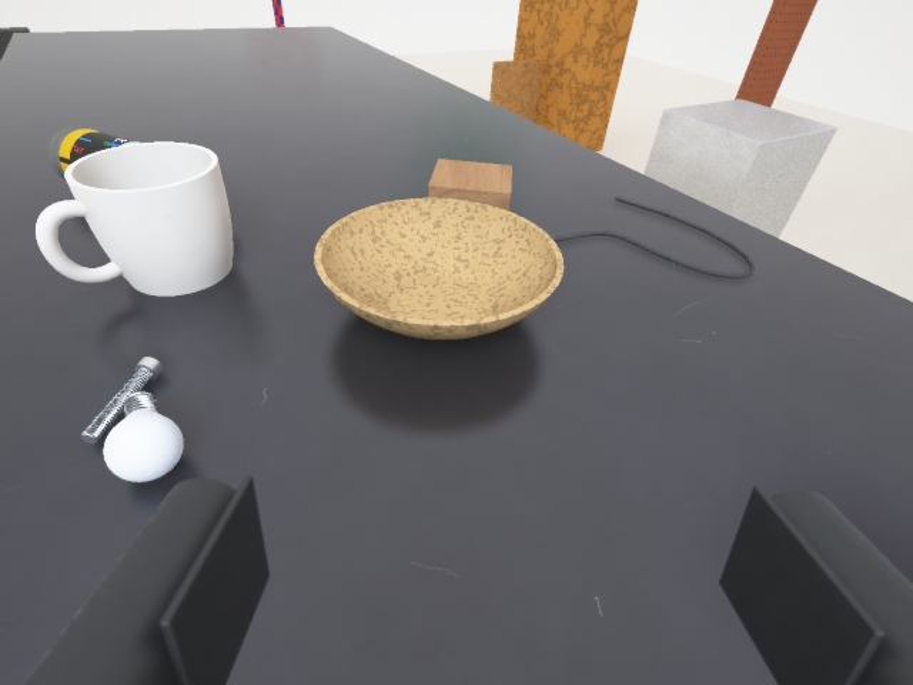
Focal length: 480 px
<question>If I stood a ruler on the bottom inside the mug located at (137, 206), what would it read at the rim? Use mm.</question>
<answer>77</answer>
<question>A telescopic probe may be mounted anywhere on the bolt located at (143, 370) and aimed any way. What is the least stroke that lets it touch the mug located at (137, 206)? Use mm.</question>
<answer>73</answer>
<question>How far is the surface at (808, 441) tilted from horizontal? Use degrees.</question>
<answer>0</answer>
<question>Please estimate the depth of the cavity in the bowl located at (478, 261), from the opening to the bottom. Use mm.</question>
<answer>42</answer>
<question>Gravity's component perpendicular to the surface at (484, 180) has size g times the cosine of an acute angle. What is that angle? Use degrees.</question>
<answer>0</answer>
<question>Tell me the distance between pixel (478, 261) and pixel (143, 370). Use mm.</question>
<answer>231</answer>
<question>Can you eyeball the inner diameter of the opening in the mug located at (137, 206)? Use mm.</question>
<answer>80</answer>
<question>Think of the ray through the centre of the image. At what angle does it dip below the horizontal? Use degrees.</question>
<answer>40</answer>
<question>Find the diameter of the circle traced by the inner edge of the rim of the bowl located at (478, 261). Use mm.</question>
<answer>154</answer>
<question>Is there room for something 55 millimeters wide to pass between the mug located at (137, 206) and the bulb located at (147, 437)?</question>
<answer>yes</answer>
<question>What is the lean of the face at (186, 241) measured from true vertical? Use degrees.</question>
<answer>5</answer>
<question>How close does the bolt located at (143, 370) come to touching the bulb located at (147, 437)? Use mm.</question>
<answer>10</answer>
